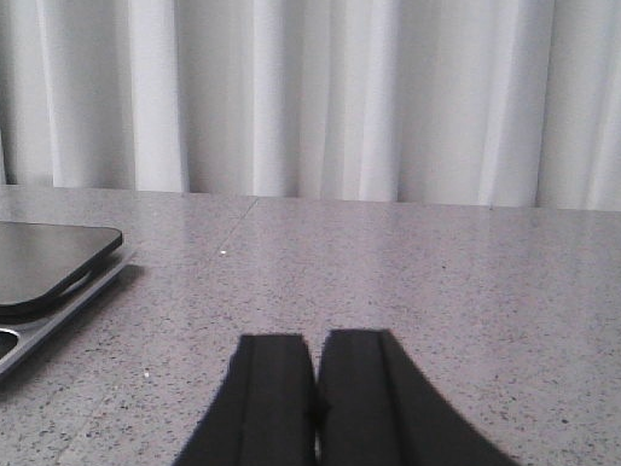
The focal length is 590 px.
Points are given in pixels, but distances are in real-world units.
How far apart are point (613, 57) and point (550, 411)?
1.579ft

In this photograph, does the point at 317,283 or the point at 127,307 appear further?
the point at 317,283

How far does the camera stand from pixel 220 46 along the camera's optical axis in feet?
2.311

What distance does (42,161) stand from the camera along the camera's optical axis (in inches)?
30.02

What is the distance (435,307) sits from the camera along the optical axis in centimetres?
43.5

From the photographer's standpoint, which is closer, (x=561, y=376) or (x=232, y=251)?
(x=561, y=376)

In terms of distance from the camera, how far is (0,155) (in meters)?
0.757

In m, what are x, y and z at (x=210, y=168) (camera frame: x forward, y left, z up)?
(0.750, 0.126, 0.082)

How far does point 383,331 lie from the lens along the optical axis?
0.359ft

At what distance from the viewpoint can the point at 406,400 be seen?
0.275 feet

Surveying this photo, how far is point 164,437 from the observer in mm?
289

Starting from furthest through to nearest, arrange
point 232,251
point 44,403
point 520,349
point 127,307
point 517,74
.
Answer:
point 517,74 > point 232,251 > point 127,307 > point 520,349 > point 44,403

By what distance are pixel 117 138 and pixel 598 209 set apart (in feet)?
1.945

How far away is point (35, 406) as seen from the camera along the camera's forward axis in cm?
31.0

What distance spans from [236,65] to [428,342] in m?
0.454

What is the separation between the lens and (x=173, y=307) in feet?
1.396

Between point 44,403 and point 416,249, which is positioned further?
point 416,249

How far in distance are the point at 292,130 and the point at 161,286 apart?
0.320 m

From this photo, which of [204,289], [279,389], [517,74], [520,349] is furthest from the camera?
[517,74]

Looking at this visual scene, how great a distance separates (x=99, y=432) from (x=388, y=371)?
0.790 feet

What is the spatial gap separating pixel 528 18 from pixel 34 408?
0.595m

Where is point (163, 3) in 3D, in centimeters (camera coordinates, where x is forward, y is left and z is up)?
(66.9, 16.6, 26.1)

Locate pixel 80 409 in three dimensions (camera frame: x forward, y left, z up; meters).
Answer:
(0.309, 0.118, -0.091)
